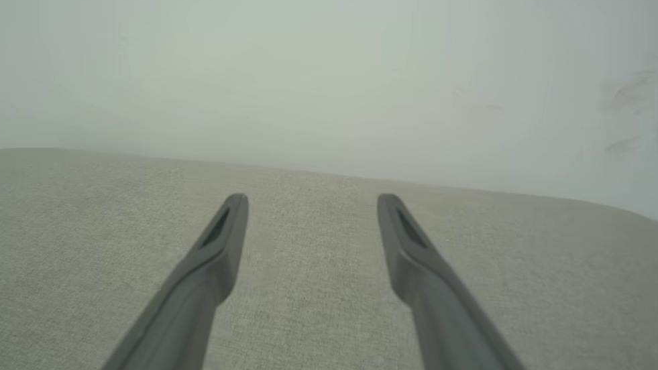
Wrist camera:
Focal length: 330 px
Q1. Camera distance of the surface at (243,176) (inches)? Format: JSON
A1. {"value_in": 17.9}

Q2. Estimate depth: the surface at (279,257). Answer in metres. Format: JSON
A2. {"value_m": 0.310}

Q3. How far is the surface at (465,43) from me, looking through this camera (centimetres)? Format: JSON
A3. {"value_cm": 50.7}

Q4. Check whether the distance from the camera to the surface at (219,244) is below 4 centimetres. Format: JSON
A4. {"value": false}

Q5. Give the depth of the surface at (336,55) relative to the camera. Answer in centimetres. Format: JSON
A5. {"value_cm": 54.2}

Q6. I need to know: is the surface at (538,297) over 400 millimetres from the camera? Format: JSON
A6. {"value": false}

